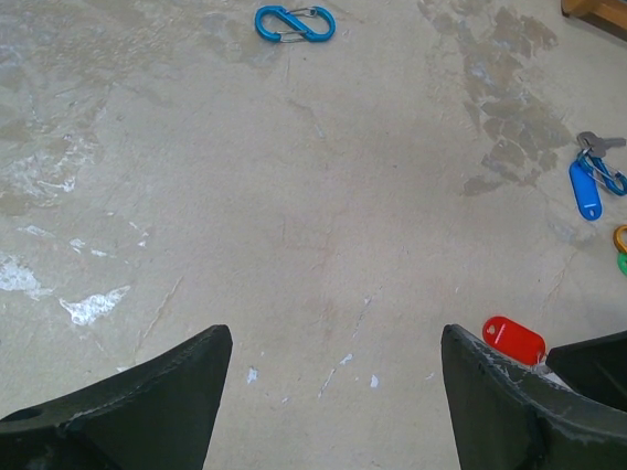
the blue tag lateral side relative to the gripper: right
the blue tag depth along approach from the jaw tips (centimeters): 18.1
fingertip approach distance the blue S-shaped clip (centimeters): 21.1
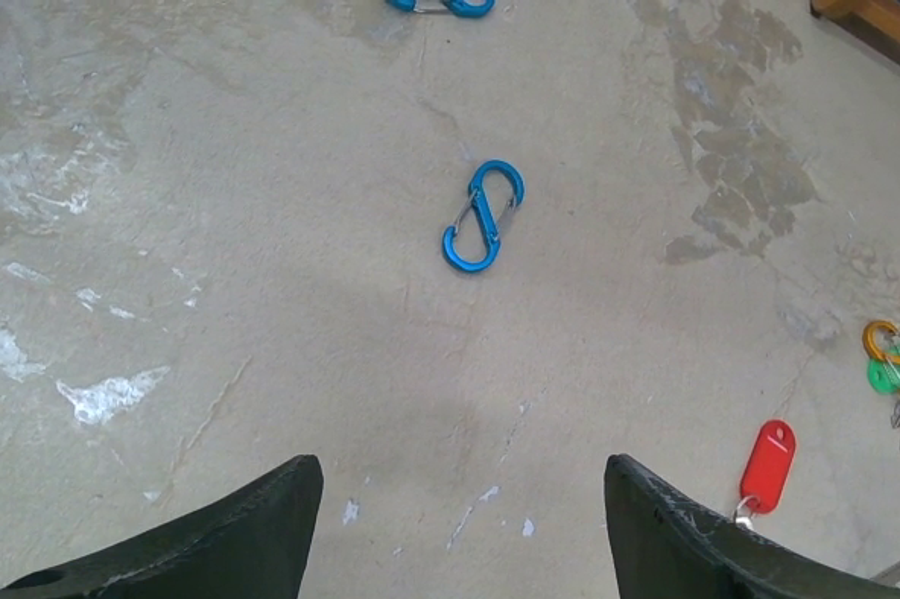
the blue clip at <484, 216> depth along approach from the jaw tips (centimeters): 12.6
